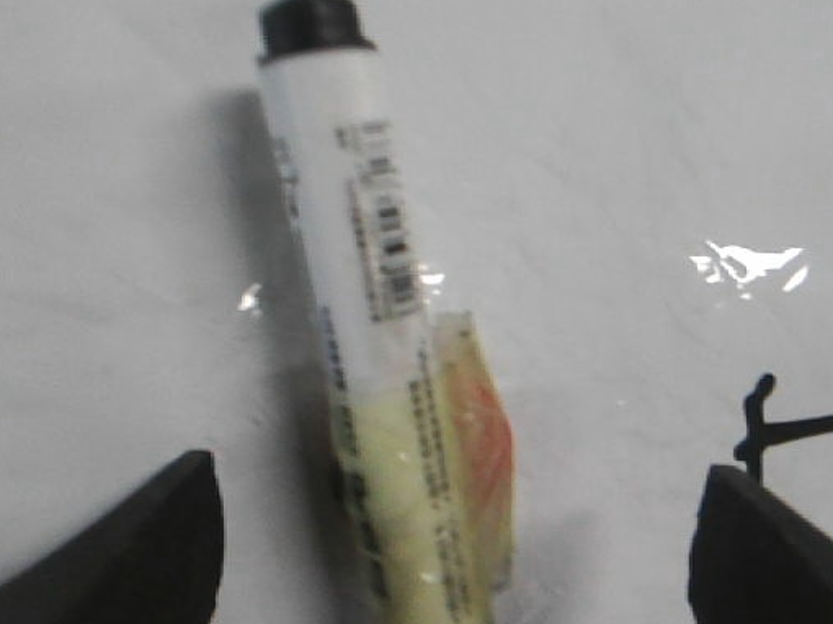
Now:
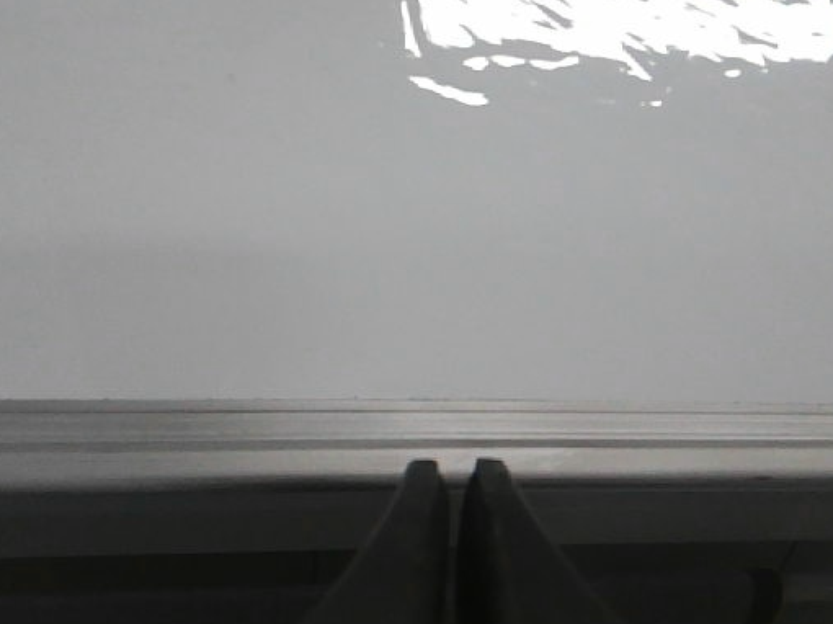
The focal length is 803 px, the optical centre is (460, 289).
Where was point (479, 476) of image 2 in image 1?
on the gripper
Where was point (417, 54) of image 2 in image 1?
out of view
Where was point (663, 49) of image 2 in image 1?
out of view
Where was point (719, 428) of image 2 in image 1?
out of view
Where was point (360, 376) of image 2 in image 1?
out of view
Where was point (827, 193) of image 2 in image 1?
out of view
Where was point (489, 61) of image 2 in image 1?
out of view
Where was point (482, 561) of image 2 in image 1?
on the gripper
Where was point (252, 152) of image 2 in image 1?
out of view
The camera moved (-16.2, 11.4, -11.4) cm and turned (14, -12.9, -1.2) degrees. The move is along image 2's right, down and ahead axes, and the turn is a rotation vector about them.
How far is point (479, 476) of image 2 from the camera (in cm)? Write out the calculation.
Same point in image 1: it moves with the camera, so can't triangulate
Depth by eye ≈ 10.6 cm
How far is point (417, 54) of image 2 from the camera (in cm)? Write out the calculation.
Same point in image 1: out of view, so can't triangulate
Depth by eye ≈ 20.3 cm
